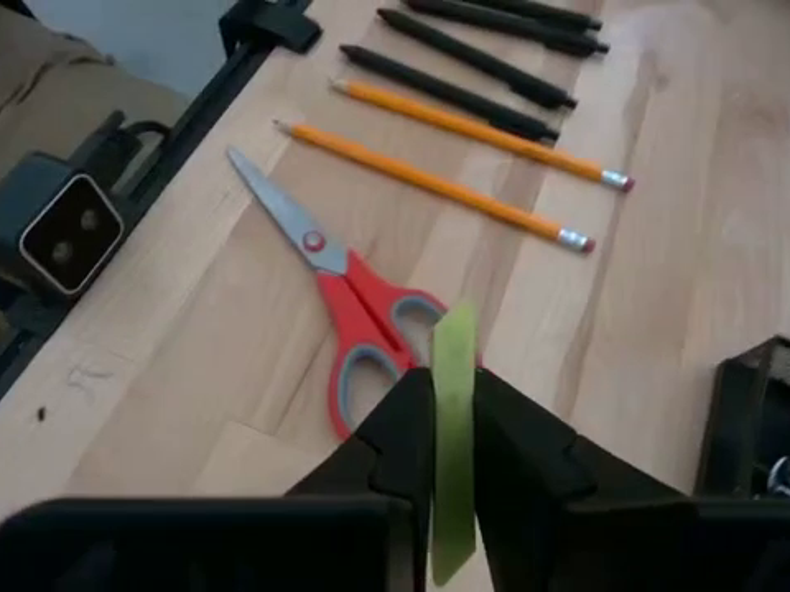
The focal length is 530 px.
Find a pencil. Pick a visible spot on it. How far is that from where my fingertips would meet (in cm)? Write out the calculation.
Where the fingertips would meet: pixel (445, 386), depth ≈ 10.9 cm
Pencil: pixel (336, 145), depth ≈ 29.2 cm
Ahead = object depth - fingertip depth = 29.2 - 10.9 = 18.3 cm
Right of the fingertips ≈ -4.2 cm
Down from the fingertips ≈ -10.1 cm
Total distance = √(ahead² + right² + down²) = √(18.3² + (-4.2)² + (-10.1)²) = 21.3 cm
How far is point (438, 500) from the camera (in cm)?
8.7
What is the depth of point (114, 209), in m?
0.241
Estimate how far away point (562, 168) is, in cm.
30.6
